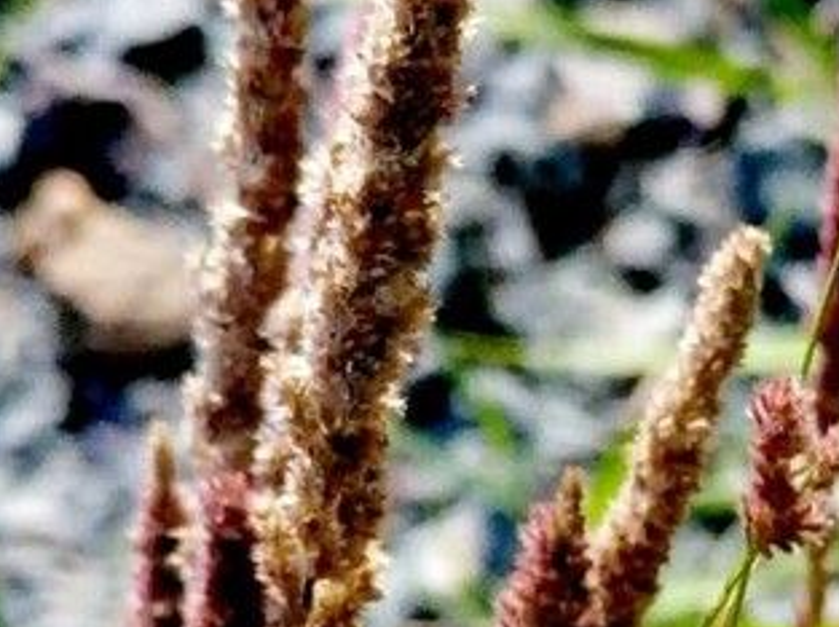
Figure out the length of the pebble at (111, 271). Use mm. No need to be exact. 36 mm
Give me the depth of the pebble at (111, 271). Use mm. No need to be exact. 590 mm
